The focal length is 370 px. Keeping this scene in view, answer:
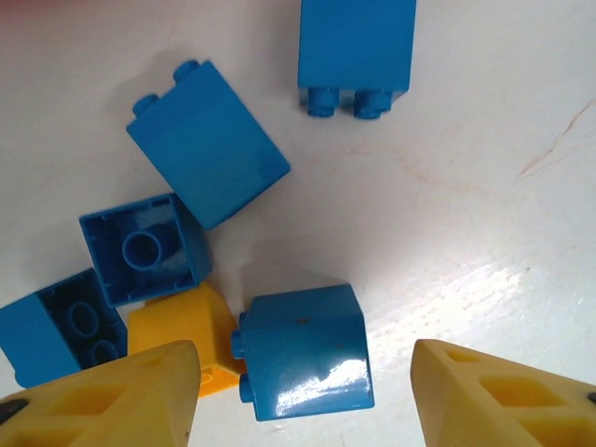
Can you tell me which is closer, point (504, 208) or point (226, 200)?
point (226, 200)

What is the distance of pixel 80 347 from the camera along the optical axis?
0.406 ft

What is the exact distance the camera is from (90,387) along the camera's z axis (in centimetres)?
7.1

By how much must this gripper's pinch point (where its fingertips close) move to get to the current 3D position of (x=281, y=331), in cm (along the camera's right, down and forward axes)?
(-0.7, -0.1, 1.9)

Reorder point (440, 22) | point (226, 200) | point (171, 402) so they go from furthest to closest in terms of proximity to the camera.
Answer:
point (440, 22) > point (226, 200) > point (171, 402)

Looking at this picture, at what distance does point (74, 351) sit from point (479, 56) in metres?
0.171

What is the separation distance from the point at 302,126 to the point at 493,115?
7.0 cm

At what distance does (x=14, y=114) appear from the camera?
13.5 centimetres

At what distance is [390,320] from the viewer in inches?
5.68

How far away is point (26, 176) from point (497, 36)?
0.597 ft

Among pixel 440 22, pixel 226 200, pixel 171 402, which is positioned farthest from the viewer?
pixel 440 22

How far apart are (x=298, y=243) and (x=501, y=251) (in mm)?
78

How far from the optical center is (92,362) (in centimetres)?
12.6

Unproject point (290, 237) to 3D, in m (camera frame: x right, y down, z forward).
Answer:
(-0.003, 0.006, 0.140)

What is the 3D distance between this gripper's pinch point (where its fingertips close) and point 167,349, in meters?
0.034

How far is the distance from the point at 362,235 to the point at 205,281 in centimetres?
6.4

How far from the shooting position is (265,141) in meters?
0.105

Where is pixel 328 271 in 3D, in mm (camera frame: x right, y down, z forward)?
(12, 19, 142)

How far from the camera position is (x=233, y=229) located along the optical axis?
14.0 centimetres

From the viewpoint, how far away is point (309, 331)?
0.112 m

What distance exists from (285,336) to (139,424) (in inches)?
2.15

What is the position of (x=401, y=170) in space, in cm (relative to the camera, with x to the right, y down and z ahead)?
(3.8, -1.9, 13.6)

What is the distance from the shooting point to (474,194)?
0.450 feet

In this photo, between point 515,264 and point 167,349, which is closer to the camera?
point 167,349

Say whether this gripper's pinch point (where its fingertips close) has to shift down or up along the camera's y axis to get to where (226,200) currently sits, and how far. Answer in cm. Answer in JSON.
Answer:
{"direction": "up", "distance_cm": 4.1}

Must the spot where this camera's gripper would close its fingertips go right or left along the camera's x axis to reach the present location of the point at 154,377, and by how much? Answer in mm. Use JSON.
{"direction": "left", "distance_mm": 30}
